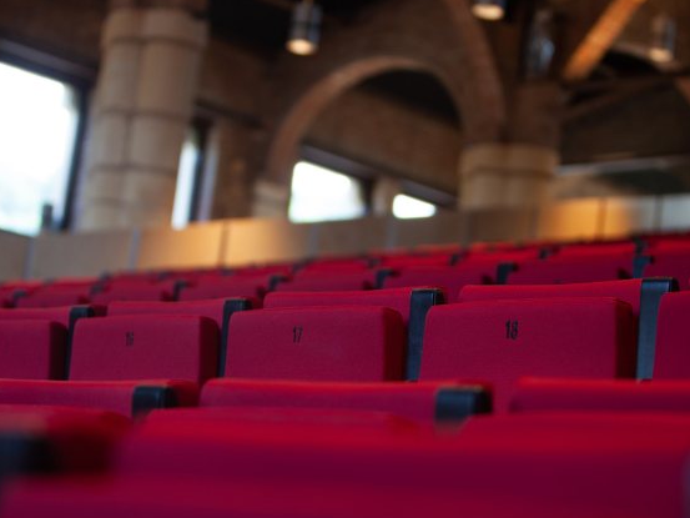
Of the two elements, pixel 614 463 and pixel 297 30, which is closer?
pixel 614 463

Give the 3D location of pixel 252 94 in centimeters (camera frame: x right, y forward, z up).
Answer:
(-138, 1910, 247)

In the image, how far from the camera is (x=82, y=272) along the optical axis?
35.0 feet

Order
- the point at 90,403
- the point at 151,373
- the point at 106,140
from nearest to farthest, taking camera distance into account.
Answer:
the point at 90,403, the point at 151,373, the point at 106,140

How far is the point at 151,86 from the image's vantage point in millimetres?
11933

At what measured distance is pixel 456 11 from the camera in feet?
48.1

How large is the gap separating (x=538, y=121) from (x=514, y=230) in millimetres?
4267

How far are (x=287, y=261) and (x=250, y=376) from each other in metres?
6.75

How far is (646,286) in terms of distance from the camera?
2602mm

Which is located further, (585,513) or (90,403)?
(90,403)

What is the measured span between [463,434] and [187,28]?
11105 millimetres

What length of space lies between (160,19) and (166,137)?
1.14m

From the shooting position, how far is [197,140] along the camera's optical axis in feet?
62.0

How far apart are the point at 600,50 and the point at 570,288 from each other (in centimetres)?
1191

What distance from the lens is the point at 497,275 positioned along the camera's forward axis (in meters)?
3.93

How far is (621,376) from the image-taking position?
2330mm

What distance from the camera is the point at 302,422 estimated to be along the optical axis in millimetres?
1654

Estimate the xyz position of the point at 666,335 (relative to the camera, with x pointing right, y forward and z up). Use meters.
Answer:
(0.59, 2.36, -0.14)

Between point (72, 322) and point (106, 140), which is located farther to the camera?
point (106, 140)

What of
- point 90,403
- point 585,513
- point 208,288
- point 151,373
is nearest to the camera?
point 585,513

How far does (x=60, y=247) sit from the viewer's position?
35.9ft

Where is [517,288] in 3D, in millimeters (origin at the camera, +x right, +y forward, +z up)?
(392, 2913, -68)

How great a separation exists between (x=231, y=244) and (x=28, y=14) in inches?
298
